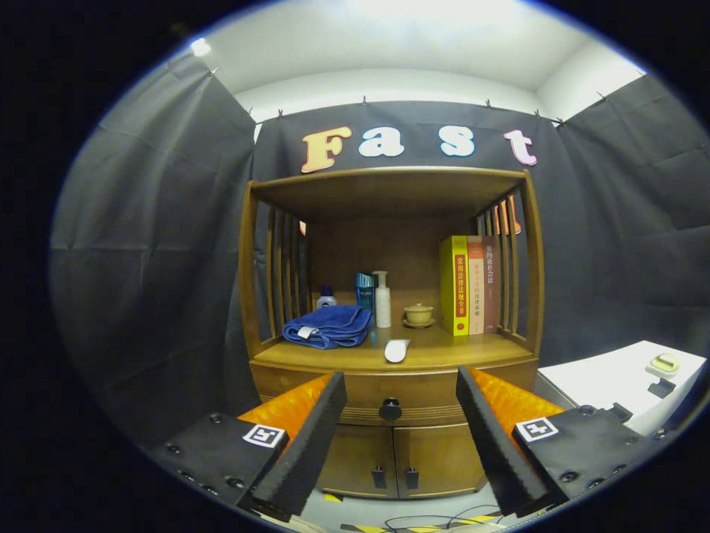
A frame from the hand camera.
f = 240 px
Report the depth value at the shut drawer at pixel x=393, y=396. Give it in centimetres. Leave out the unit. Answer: 39.8
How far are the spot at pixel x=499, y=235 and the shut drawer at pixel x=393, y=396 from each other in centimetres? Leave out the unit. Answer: 54.4
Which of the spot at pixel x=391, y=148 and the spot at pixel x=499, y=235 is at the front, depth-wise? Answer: spot at pixel x=499, y=235
